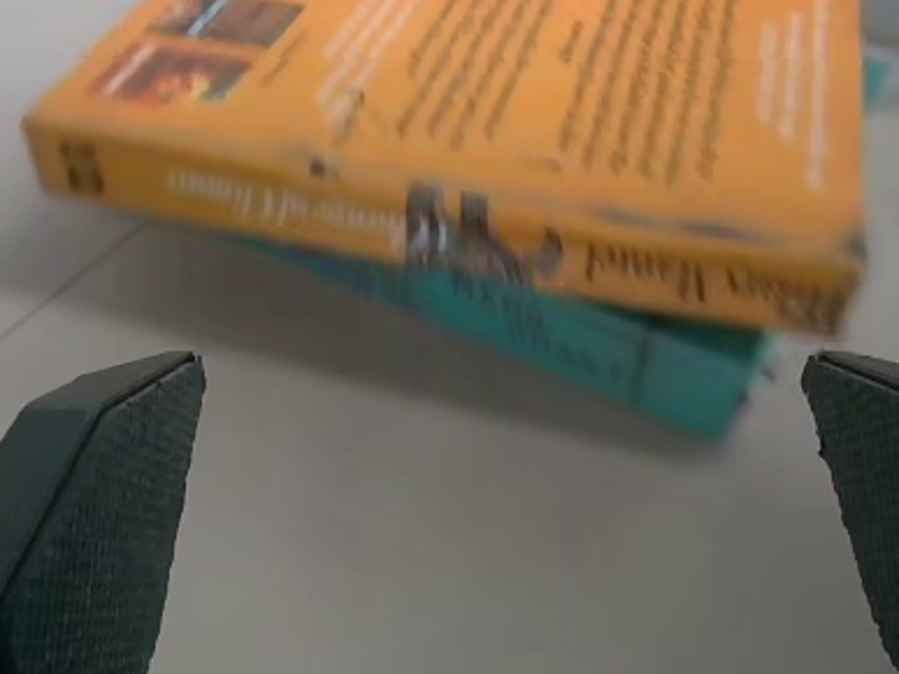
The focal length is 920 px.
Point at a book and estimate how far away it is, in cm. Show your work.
Pixel: (609, 122)
Edge pixels: (85, 60), (862, 157)
Span in the image = sqrt((862 - 85)^2 + (157 - 60)^2) = 783 px
True span: about 22.7 cm
Distance from the camera = focal length * true span / span in the image = 920 * 22.7 / 783 = 26.7 cm
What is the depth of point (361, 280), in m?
0.281
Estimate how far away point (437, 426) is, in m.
0.246
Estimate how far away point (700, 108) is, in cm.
25.4
